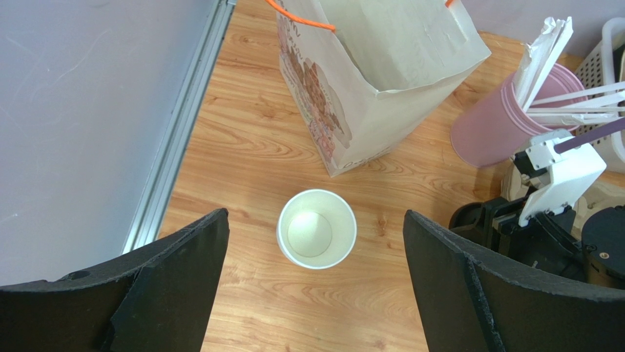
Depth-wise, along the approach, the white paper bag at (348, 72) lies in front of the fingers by 15.8 cm.
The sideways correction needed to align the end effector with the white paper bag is 2.6 cm right.
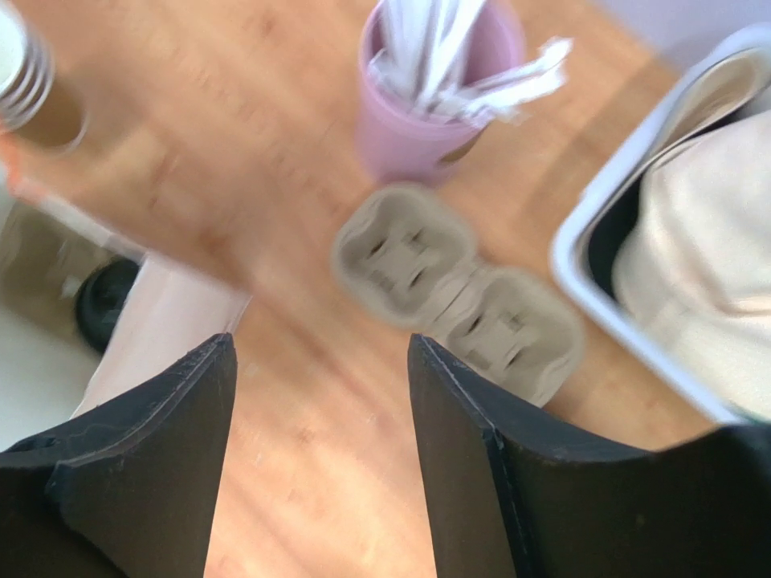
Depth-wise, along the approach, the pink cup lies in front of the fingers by 24.4 cm.
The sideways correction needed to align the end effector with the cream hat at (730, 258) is 25.5 cm right.
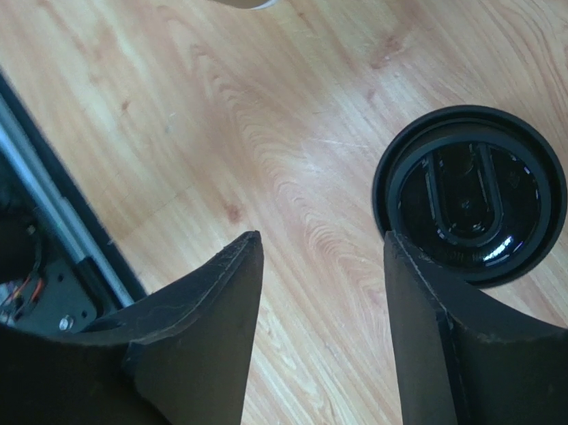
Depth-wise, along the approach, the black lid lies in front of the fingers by 4.2 cm.
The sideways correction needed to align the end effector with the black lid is 6.6 cm right.
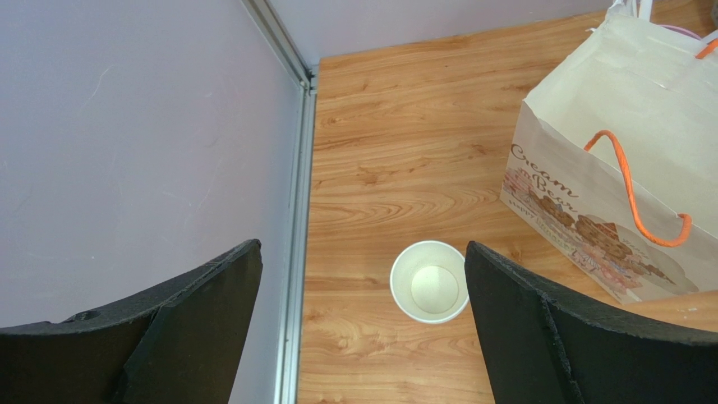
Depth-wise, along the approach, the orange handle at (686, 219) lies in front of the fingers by 6.5 cm.
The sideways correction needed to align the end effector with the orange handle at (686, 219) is 21.2 cm right.
